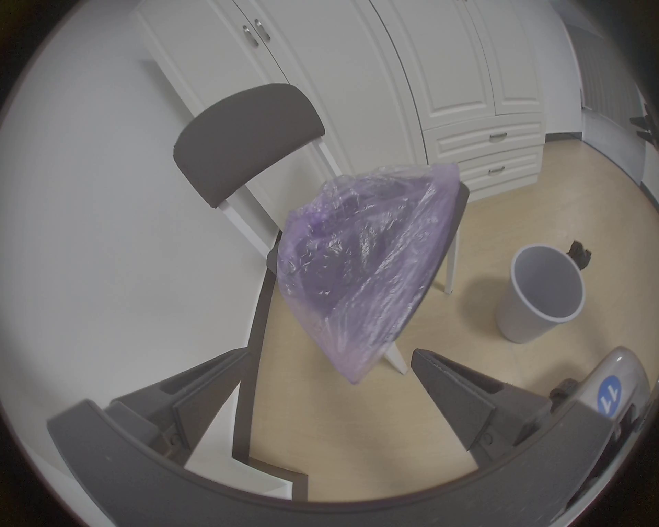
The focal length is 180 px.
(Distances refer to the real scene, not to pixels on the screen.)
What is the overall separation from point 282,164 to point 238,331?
29.96 inches

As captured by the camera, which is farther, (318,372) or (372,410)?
(318,372)

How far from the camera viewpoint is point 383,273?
209 millimetres

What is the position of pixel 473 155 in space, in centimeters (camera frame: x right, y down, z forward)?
(66.5, -50.4, 59.3)

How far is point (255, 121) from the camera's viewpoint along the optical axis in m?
0.332

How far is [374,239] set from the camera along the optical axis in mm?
248

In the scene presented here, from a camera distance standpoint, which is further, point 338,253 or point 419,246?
point 338,253

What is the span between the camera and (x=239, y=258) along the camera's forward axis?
876mm

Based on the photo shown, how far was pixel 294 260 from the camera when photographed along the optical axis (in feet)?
0.961

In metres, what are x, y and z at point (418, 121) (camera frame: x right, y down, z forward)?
(0.351, -0.563, 0.535)

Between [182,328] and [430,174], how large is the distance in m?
0.842

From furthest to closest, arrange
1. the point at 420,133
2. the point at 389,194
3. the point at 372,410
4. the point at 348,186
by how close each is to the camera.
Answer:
the point at 420,133
the point at 372,410
the point at 348,186
the point at 389,194

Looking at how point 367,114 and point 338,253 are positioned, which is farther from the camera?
point 367,114

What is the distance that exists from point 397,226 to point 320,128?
0.412 m

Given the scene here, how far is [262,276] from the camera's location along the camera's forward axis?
100.5 centimetres

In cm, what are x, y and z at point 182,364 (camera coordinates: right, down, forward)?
(-49.8, 34.1, 44.6)

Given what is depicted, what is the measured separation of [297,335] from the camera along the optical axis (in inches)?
30.37

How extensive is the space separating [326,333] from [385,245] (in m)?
0.136

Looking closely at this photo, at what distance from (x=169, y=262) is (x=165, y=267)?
26 mm

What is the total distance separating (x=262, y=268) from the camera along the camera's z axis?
3.355 feet

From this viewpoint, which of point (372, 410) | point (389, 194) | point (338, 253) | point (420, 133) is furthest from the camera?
point (420, 133)

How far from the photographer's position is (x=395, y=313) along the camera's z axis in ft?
0.609

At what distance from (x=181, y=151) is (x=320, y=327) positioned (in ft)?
1.422
